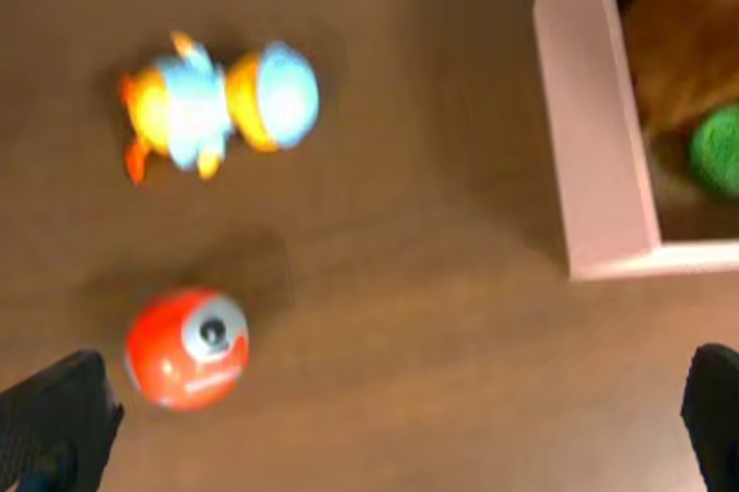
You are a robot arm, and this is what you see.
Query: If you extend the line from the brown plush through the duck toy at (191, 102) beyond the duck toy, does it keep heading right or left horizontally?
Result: Left
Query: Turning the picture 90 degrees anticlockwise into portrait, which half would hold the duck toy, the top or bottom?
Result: Bottom
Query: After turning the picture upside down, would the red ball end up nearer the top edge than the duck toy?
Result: Yes
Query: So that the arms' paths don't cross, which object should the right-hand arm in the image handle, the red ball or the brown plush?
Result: The brown plush
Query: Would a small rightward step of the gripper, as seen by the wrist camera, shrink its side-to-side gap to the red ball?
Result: No
